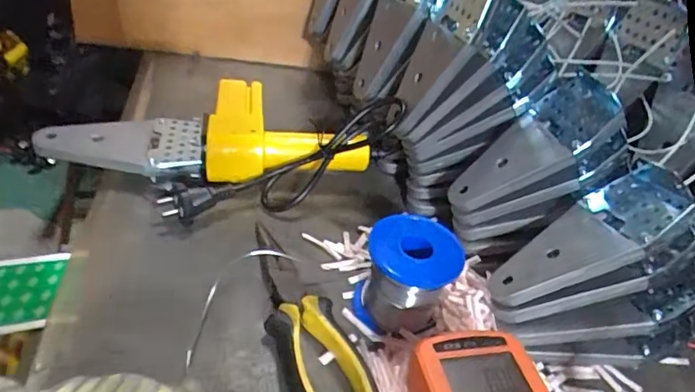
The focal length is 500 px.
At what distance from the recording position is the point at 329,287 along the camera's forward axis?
373 millimetres

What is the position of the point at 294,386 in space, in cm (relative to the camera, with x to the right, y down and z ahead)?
(-3.2, 11.5, 30.6)

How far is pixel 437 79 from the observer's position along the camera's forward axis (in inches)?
14.62

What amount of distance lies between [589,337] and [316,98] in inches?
15.52

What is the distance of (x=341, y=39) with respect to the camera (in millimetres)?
482

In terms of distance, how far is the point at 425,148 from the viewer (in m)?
0.421

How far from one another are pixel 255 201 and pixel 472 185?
0.183 metres

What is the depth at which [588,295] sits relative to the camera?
0.329 metres

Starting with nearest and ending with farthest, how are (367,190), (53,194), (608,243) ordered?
(608,243), (367,190), (53,194)

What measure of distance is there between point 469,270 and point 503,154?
3.68 inches

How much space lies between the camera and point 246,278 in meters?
0.347

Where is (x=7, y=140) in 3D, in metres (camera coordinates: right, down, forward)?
(-1.193, -0.194, 1.775)

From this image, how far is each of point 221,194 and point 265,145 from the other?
5.9 cm

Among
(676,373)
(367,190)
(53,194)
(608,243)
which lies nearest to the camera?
(608,243)

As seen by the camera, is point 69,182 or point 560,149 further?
point 69,182

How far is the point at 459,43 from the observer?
348 mm

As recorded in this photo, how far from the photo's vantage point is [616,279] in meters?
0.324

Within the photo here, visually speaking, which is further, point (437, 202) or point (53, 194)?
point (53, 194)

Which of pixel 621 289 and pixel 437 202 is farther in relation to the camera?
pixel 437 202

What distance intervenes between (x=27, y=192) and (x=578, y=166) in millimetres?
1748

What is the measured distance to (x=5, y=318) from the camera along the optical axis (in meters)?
0.321

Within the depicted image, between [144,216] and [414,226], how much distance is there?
20.9cm

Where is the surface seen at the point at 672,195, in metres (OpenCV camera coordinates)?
(0.208, -0.001, 0.322)
